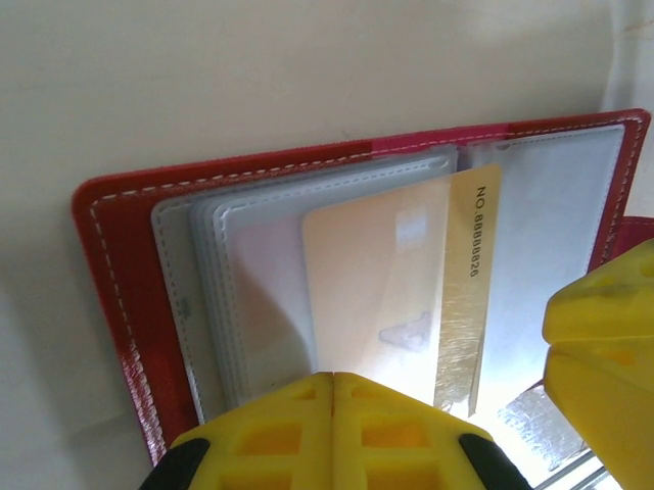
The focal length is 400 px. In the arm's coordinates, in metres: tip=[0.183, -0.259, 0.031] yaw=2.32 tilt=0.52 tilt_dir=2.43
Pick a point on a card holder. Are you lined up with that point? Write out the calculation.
Card holder: at (108, 306)
Spot straight below the gripper: (305, 357)
Offset right in the picture ≈ -0.041 m
Offset up in the picture ≈ 0.031 m
Picture right, in the arm's axes = (cos(yaw), sin(yaw)) = (cos(2.32), sin(2.32)) = (-0.681, 0.732)
Picture up, in the arm's axes = (-sin(yaw), cos(yaw)) = (-0.732, -0.681)
Move = offset right × picture right + offset up × picture up = -0.041 × (-0.681, 0.732) + 0.031 × (-0.732, -0.681) = (0.005, -0.051) m
New position = tip + move = (0.183, -0.259) + (0.005, -0.051) = (0.188, -0.310) m
Length of the move = √(0.005² + (-0.051)²) = 0.051 m
Lined up (within 0.02 m)? 0.051 ≥ 0.02, so no
